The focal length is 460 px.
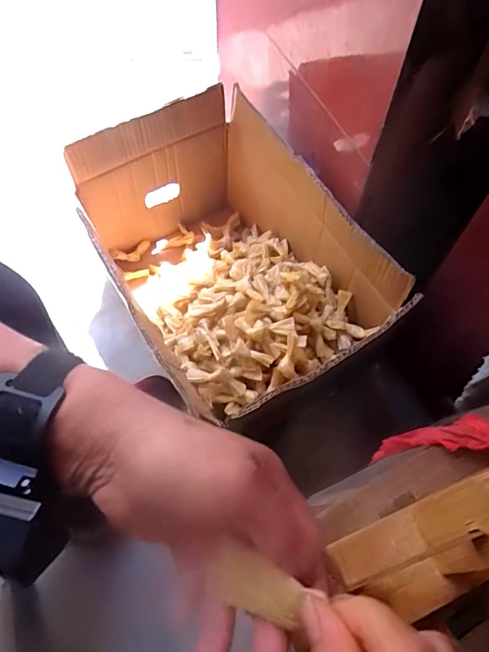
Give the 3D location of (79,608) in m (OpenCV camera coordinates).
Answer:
(-0.217, 0.370, 0.600)

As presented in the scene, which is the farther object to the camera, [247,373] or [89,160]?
[89,160]

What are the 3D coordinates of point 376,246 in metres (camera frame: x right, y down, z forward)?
(0.161, -0.097, 0.560)

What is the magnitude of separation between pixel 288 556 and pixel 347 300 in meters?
0.498

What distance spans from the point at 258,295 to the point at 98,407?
0.413 m

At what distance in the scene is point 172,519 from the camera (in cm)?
21.3

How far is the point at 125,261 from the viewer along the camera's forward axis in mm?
839

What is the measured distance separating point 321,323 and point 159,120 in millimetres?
384

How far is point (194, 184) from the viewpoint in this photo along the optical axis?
2.748ft

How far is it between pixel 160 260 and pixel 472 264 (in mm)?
542

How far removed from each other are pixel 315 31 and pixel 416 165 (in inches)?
43.79

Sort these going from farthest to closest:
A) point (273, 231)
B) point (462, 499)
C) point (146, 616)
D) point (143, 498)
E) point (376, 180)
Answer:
point (273, 231), point (146, 616), point (376, 180), point (462, 499), point (143, 498)

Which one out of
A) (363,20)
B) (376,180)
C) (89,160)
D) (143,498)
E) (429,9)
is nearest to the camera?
(143,498)

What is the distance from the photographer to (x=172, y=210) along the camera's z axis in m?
0.855

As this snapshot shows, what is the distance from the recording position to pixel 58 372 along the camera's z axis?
0.746 ft

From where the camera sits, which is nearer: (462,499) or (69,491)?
(69,491)

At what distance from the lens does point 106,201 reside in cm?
75.0

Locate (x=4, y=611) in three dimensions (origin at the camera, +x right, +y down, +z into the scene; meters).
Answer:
(-0.309, 0.368, 0.589)

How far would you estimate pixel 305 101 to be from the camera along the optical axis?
657 mm

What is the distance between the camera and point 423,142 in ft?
1.682

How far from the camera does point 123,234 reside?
830mm

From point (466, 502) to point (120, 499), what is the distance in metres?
0.181

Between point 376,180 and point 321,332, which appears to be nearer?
point 376,180
